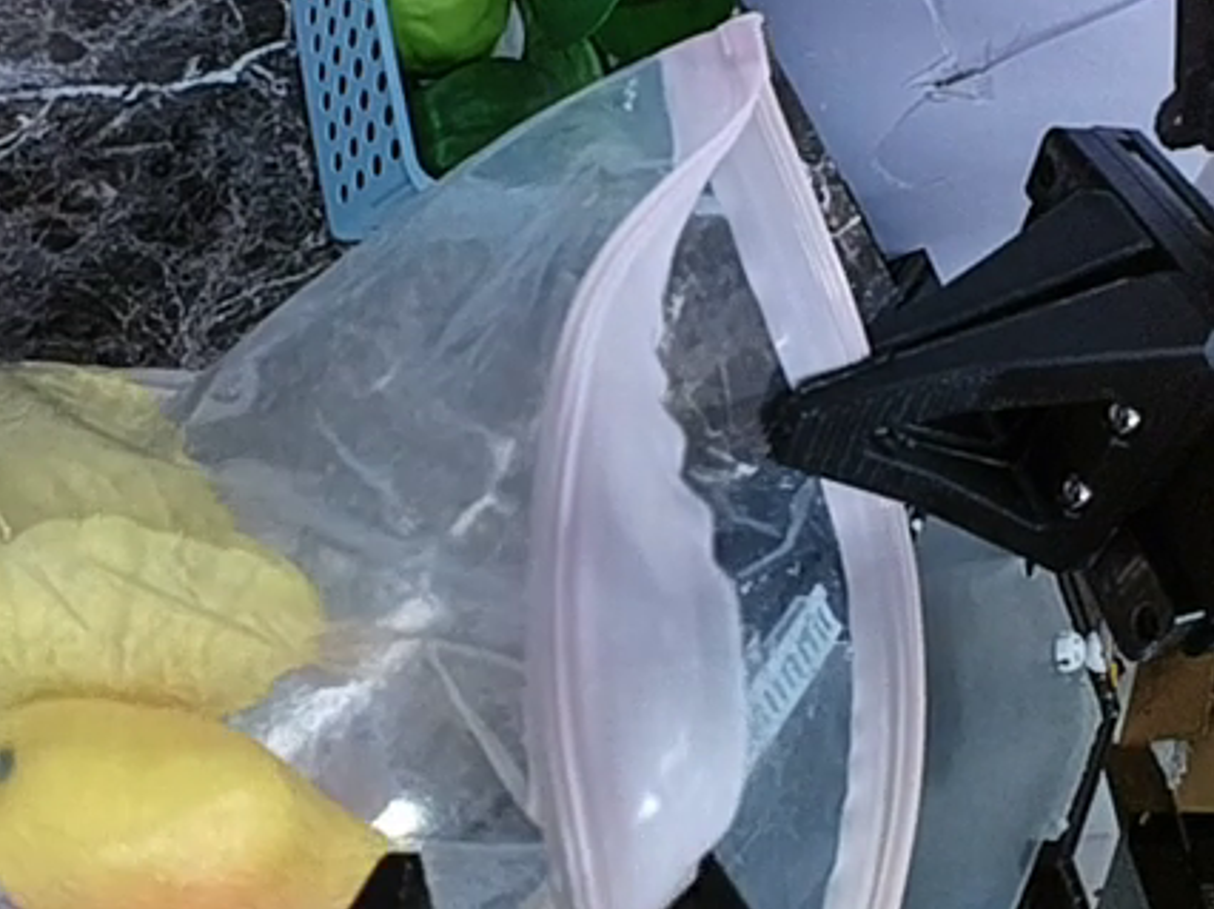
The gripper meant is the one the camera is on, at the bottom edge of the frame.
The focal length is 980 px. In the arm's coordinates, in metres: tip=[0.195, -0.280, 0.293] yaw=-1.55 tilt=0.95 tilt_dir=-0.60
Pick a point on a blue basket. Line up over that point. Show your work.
Blue basket: pixel (371, 169)
Going straight down, the gripper lands at: (546, 889)
Offset right in the image ~ 0.101 m (measured in the arm's xy plane; from this camera angle, the point appears left of the landing spot)
Offset up in the image ~ 0.218 m
Image right, in the arm's axes = (cos(yaw), sin(yaw)) = (cos(-1.55), sin(-1.55)) = (0.021, -1.000)
Image up, in the arm's axes = (-sin(yaw), cos(yaw)) = (1.000, 0.021)
Move = offset right * image right + offset up * image up = 0.101 * (0.021, -1.000) + 0.218 * (1.000, 0.021) = (0.220, -0.096) m
New position = tip + move = (0.195, -0.280) + (0.220, -0.096) = (0.415, -0.376) m
Distance to move = sqrt(0.220**2 + (-0.096)**2) = 0.240 m
Already lined up (within 0.02 m)? 0.240 >= 0.02, so no
